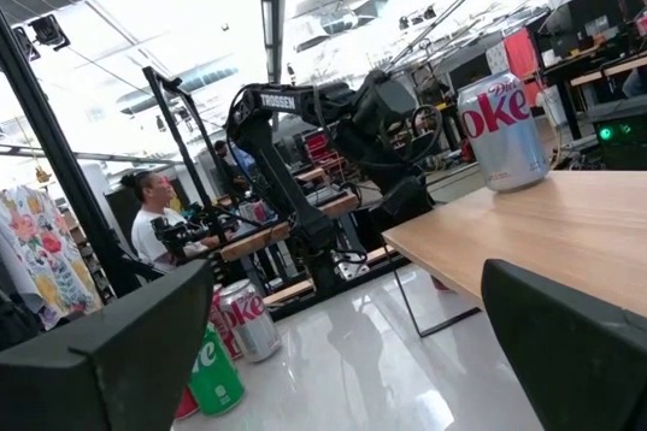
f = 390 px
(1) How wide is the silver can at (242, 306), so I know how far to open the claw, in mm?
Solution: 65 millimeters
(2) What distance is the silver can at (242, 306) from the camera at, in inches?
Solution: 24.4 inches
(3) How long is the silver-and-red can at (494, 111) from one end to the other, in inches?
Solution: 4.7 inches
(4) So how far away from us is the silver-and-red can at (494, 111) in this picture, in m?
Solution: 0.394 meters
